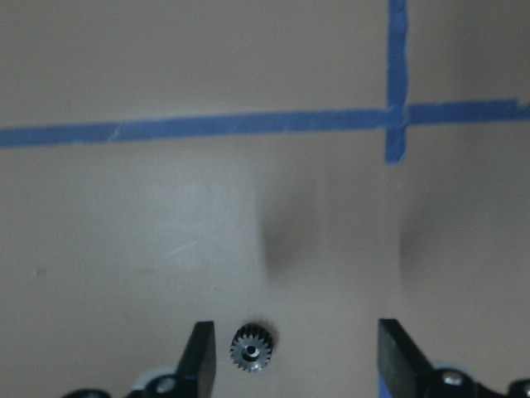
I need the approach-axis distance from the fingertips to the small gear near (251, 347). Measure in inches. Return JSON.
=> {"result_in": 1.7}
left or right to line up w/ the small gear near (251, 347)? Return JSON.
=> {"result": "left"}
